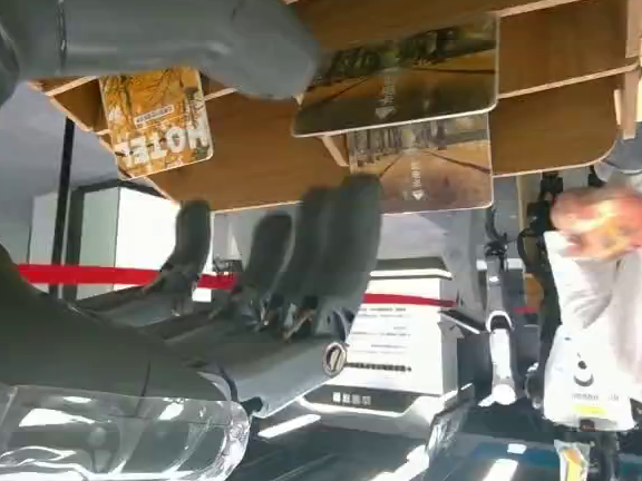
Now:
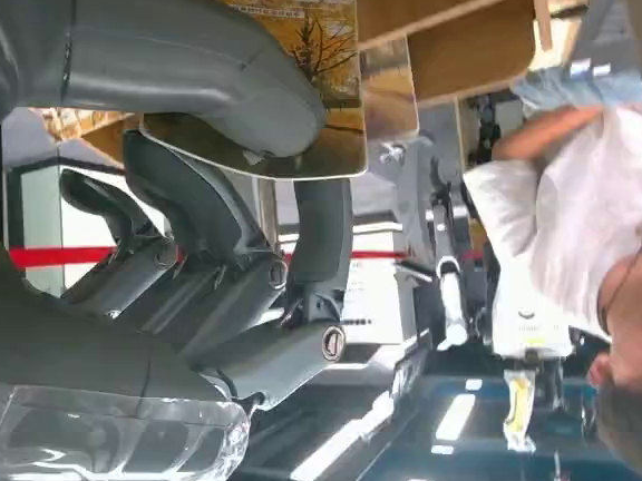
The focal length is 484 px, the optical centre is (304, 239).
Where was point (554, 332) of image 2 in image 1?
[613, 403]
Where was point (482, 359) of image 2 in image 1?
[530, 423]
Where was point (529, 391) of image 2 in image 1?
[582, 465]
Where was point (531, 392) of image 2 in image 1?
[584, 466]
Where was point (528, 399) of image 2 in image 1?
[581, 474]
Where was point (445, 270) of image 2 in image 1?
[495, 324]
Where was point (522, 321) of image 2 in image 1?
[577, 387]
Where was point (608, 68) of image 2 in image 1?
out of view
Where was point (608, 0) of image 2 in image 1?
out of view
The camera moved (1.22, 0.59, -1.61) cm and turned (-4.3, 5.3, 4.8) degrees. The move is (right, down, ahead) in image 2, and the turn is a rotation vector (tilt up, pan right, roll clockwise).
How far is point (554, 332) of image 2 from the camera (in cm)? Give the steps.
In image 1: (613, 403)
Lens distortion: small
Corrected for the turn = (613, 403) rotated by (4.3, -5.3, -4.8) degrees = (558, 334)
Disparity in x = 558 − 554 = 4 px, too small to triangulate
Estimated depth ≈ 177.9 cm
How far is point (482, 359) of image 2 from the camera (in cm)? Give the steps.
In image 1: (530, 423)
Lens distortion: small
Corrected for the turn = (530, 423) rotated by (4.3, -5.3, -4.8) degrees = (485, 360)
Disparity in x = 485 − 482 = 3 px, too small to triangulate
Estimated depth ≈ 585.1 cm
